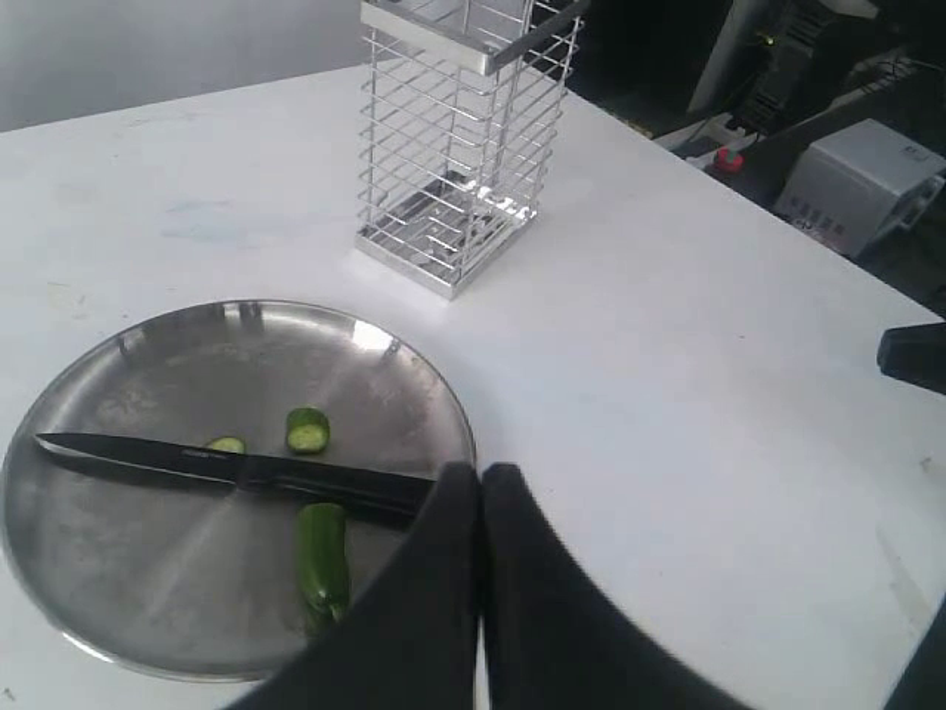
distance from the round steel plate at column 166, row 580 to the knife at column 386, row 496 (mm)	122
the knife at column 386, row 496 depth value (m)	0.43
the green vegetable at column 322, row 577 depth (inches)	15
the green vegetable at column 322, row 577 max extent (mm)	57
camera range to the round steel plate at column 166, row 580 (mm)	375
